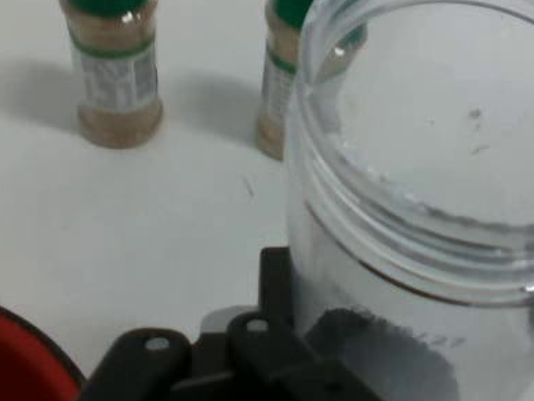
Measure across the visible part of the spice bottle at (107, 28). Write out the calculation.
Actual size ≈ 3.2 cm
Opposite edges: (69, 31), (153, 25)
Apparent size = √((153 - 69)² + (31 - 25)²) = 84 px
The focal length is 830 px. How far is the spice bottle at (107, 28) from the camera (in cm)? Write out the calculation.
Depth = focal length × actual size / apparent size = 830 × 3.2 / 84 = 31.6 cm
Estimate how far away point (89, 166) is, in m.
0.368
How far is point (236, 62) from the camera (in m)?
0.415
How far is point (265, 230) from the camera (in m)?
0.355
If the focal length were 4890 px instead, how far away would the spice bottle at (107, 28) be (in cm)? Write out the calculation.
Depth = focal length × actual size / apparent size = 4890 × 3.2 / 84 = 186.3 cm
